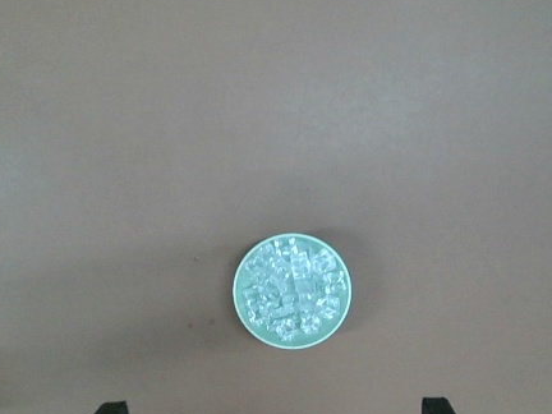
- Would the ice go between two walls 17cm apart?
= yep
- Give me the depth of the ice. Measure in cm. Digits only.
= 58.0
